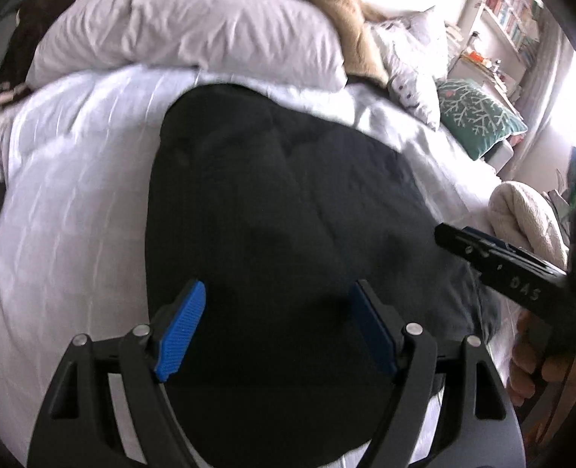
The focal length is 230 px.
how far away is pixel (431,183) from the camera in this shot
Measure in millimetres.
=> 364 mm
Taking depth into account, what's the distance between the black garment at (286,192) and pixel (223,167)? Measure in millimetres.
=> 48 mm
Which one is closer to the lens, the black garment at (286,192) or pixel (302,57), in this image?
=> The black garment at (286,192)
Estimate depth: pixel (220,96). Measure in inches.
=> 7.8 in
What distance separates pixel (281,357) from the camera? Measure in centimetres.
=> 10.4 cm
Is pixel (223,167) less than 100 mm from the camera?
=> Nope
